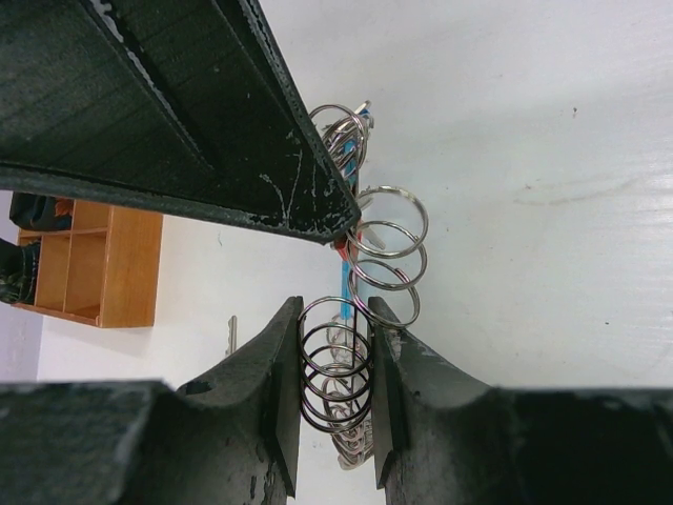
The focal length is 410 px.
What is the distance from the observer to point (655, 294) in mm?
167

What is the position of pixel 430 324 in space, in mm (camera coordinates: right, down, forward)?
(48, 40, 224)

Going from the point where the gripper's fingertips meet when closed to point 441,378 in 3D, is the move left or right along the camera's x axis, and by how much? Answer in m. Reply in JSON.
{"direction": "right", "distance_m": 0.021}

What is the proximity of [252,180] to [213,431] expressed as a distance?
5.9 cm

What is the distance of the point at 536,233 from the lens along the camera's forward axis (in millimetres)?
196

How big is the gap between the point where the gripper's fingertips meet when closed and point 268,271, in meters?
0.163

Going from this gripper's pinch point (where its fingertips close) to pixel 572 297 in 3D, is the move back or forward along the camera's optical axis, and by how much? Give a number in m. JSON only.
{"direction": "forward", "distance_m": 0.035}

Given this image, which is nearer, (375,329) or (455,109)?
(375,329)

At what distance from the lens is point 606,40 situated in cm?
18.7

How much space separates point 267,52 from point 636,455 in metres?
0.084

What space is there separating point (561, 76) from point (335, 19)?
0.542 feet

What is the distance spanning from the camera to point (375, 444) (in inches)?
4.58

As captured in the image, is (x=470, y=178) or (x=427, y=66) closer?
(x=470, y=178)

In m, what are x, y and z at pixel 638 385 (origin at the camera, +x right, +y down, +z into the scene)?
(0.122, 0.055, 0.167)

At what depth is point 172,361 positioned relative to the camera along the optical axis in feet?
1.203

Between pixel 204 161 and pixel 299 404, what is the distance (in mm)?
73

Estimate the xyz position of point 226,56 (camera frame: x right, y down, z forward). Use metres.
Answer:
(-0.023, -0.039, 0.081)

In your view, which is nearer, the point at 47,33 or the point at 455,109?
the point at 47,33

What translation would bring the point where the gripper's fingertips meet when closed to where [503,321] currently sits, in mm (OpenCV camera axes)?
(81, 15, 52)

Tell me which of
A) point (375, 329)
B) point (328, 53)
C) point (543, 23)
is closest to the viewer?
point (375, 329)

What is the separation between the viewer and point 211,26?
0.078 m

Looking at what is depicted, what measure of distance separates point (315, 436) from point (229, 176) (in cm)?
21.9

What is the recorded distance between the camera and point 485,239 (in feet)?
0.691

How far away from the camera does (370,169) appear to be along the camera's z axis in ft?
0.846

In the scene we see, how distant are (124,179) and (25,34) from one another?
27 mm

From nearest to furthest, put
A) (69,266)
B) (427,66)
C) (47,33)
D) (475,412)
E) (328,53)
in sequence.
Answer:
(475,412), (47,33), (427,66), (328,53), (69,266)

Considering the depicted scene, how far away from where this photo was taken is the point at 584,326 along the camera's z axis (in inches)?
7.11
